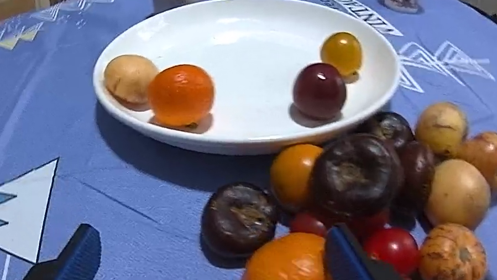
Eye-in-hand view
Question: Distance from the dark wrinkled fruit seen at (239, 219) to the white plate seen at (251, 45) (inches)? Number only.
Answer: 8.8

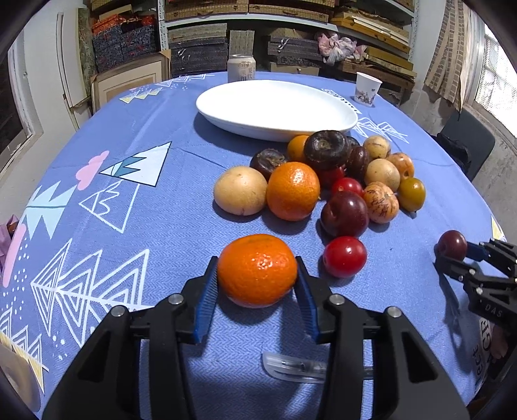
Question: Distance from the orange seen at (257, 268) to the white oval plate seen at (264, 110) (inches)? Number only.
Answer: 11.6

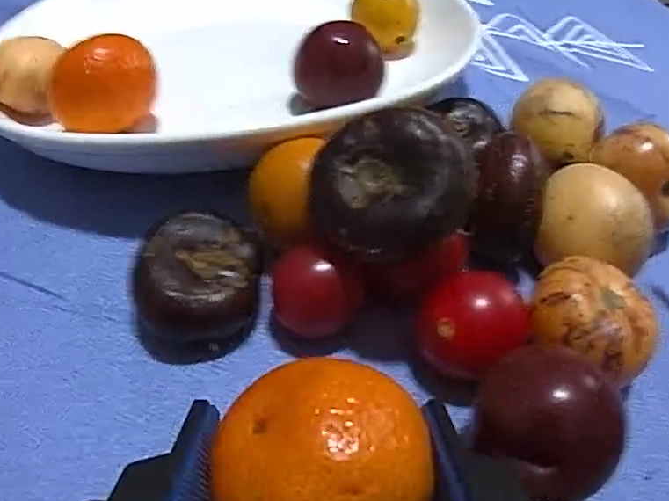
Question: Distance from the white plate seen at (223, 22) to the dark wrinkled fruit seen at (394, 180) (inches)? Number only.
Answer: 9.1

